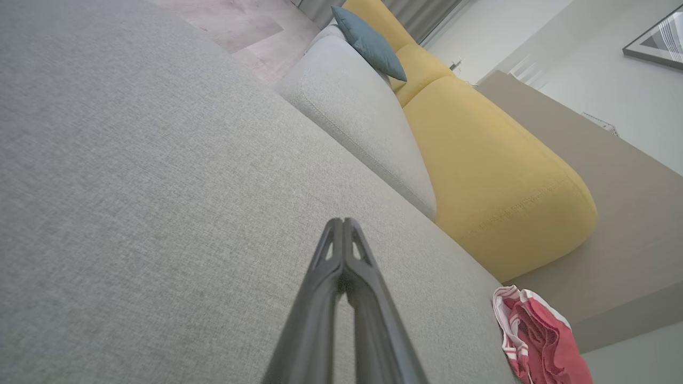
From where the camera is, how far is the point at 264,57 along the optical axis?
4.744ft

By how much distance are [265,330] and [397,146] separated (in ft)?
2.23

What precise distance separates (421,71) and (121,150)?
1876mm

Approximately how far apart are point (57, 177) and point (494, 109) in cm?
123.0

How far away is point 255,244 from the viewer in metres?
0.20

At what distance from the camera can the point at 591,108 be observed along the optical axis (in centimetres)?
129.3

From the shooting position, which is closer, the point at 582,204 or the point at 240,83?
the point at 240,83

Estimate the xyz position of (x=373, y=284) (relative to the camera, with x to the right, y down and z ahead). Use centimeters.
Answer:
(0.9, 2.3, 7.2)

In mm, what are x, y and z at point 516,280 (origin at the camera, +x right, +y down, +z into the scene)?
(580, 257, 848)

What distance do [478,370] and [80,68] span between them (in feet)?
1.62

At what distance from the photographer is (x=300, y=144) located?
0.34 metres

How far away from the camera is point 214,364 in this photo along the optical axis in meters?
0.14

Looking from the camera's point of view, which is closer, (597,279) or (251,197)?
(251,197)

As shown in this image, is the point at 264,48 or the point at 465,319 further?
the point at 264,48

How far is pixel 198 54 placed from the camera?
31.2cm

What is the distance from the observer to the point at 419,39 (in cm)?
327.6

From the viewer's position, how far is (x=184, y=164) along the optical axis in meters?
0.20

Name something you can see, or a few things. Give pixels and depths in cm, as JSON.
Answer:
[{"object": "blue pillow", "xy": [368, 42], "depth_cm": 151.8}]
